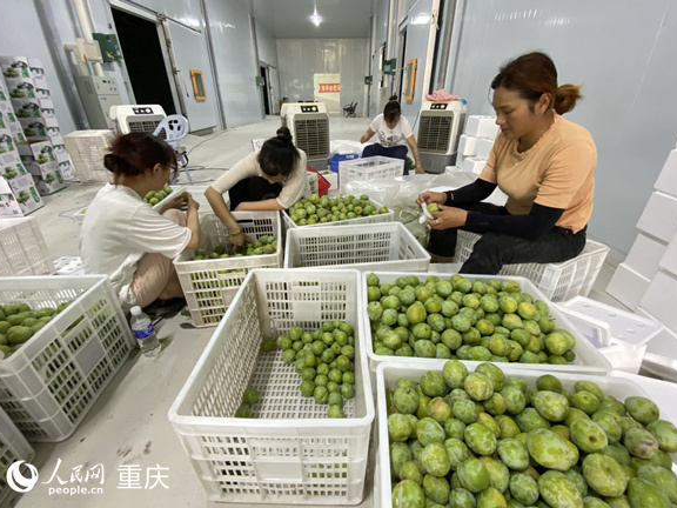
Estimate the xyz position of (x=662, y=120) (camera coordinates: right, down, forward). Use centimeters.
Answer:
(231, -95, 214)

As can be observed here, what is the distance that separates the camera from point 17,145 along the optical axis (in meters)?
4.30

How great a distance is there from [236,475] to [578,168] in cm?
195

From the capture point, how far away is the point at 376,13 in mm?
15063

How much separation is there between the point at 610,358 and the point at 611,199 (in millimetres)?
1828

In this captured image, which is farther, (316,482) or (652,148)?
(652,148)

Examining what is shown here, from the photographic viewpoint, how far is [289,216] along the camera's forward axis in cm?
233

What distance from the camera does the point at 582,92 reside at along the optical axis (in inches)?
114

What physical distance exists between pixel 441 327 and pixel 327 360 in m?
0.61

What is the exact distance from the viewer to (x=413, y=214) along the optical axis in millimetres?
2616

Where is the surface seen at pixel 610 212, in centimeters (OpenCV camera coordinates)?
(237, -36, 261)

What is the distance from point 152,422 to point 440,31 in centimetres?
771

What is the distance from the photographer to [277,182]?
9.26 ft

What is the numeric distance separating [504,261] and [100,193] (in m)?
2.32

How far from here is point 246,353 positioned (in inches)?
58.8

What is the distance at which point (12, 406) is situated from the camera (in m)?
1.22

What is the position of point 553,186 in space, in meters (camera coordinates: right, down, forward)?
(1.05, -0.33, 1.47)

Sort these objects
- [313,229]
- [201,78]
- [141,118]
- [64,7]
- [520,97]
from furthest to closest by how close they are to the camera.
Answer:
[201,78], [64,7], [141,118], [313,229], [520,97]

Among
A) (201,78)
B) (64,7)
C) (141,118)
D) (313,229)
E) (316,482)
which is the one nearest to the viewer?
(316,482)

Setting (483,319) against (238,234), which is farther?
(238,234)

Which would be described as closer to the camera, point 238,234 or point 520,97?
point 520,97

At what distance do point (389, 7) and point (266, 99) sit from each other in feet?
35.2

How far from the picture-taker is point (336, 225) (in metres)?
2.08
